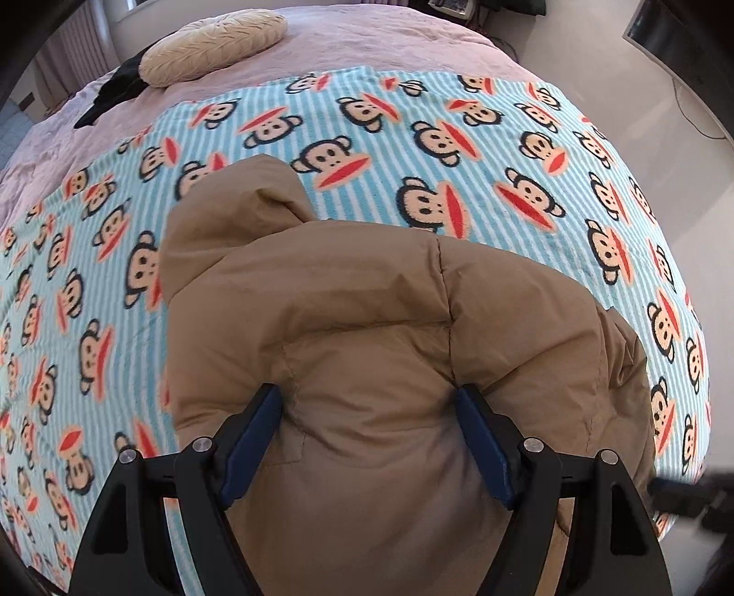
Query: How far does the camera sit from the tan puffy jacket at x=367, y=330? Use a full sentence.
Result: The distance from the camera to the tan puffy jacket at x=367, y=330 comes out to 119 mm.
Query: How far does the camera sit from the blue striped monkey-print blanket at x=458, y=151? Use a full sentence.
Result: The distance from the camera to the blue striped monkey-print blanket at x=458, y=151 comes out to 280 mm.
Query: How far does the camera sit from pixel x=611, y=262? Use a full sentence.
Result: The distance from the camera to pixel x=611, y=262 comes out to 231 mm.
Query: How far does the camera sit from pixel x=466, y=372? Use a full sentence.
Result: The distance from the camera to pixel x=466, y=372 comes out to 113 mm.
